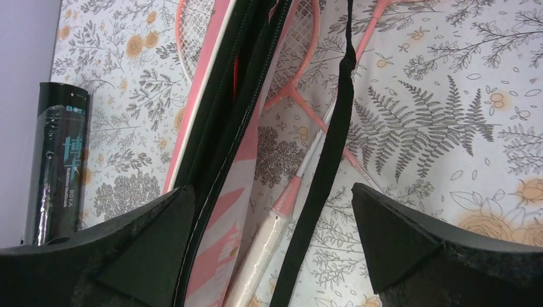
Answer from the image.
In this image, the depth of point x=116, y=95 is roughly 0.469 m.
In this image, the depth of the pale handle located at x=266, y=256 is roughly 0.320 m.
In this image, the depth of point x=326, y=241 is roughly 0.295 m.
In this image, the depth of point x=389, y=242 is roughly 0.102 m.
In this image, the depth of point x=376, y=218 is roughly 0.115 m.
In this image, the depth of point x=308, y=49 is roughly 0.324 m.
